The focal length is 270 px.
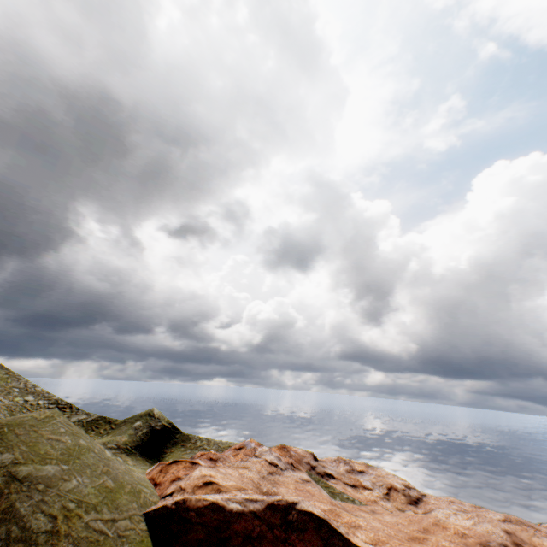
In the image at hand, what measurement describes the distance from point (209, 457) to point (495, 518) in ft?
109

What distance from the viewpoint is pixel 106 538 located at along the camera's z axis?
1399 cm

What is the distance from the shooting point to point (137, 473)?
69.7ft

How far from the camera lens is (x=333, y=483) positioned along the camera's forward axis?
32.8 meters

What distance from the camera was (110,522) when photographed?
14805mm

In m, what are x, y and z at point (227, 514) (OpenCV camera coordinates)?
(-2.85, 14.98, 17.03)

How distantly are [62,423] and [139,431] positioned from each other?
18363 millimetres

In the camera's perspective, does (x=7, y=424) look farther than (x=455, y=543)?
No

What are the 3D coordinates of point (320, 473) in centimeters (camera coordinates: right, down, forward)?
(568, 2433, 3334)

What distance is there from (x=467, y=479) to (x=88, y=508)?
332 feet

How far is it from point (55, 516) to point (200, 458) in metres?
12.5

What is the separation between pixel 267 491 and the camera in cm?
2277

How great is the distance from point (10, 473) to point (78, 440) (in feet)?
14.8

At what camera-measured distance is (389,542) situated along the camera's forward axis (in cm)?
1908

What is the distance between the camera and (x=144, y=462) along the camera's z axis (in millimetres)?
30141

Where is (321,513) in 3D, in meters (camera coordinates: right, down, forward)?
(3.14, 15.57, 17.77)

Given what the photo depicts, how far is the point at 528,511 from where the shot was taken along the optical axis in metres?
60.4

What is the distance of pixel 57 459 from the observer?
52.9 feet

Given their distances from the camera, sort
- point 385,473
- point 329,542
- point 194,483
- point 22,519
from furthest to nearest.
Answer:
1. point 385,473
2. point 194,483
3. point 329,542
4. point 22,519

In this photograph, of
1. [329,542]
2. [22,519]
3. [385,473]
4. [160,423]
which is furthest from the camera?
[385,473]

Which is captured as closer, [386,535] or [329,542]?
[329,542]

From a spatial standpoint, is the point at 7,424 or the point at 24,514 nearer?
the point at 24,514

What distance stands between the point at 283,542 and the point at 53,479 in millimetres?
13586
